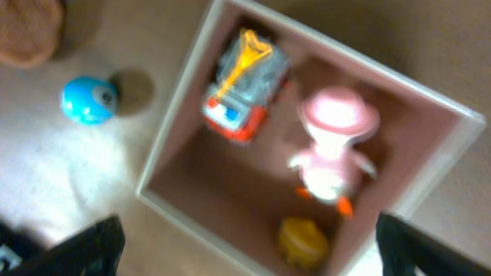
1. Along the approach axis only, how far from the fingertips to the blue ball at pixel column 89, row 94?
20.2 centimetres
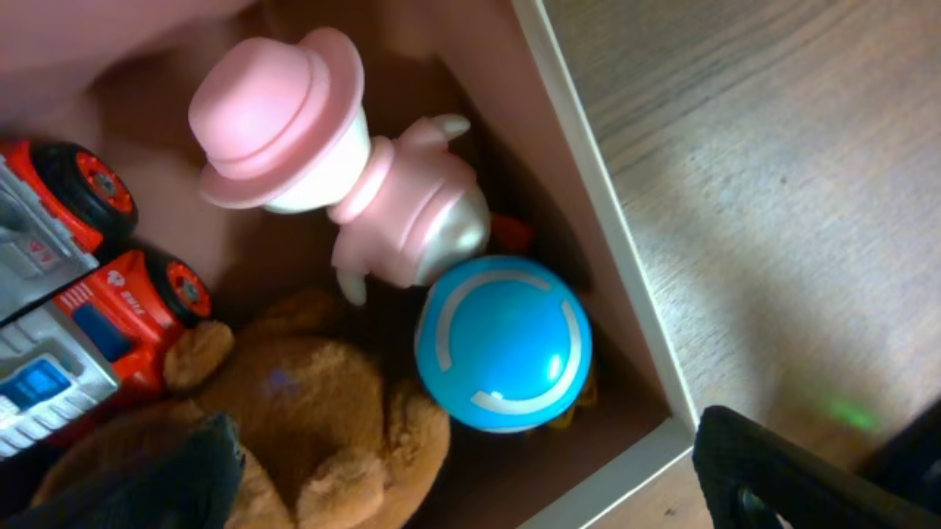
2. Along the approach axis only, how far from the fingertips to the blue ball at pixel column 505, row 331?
4.7 centimetres
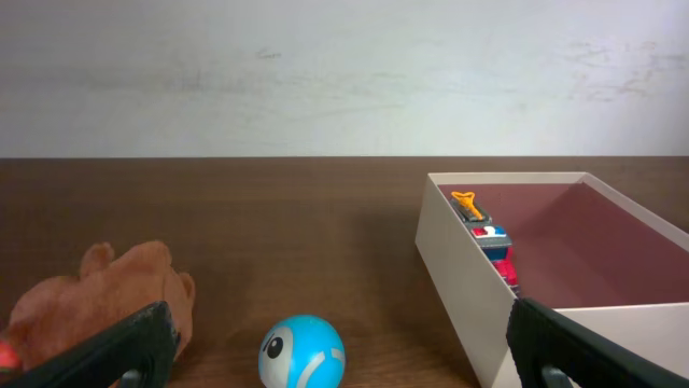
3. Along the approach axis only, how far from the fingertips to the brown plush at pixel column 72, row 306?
9.6 centimetres
